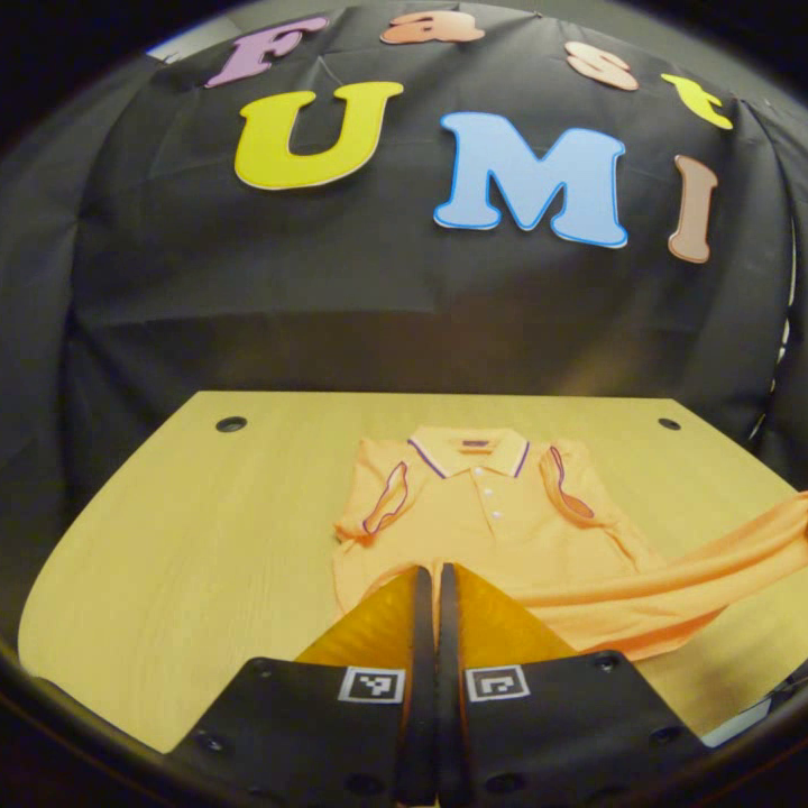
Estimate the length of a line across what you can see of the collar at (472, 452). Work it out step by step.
Real size: about 16.1 cm
Endpoints: (417, 451), (526, 454)
Size in pixels = sqrt((526 - 417)^2 + (454 - 451)^2) = 109 px
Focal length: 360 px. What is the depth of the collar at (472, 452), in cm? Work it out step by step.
Depth = focal length * real size / size in pixels = 360 * 16.1 / 109 = 53.2 cm
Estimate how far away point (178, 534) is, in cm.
32.0
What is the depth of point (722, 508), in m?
0.403
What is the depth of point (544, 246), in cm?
57.6
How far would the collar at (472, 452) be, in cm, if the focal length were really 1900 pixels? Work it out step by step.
Depth = focal length * real size / size in pixels = 1900 * 16.1 / 109 = 280.6 cm
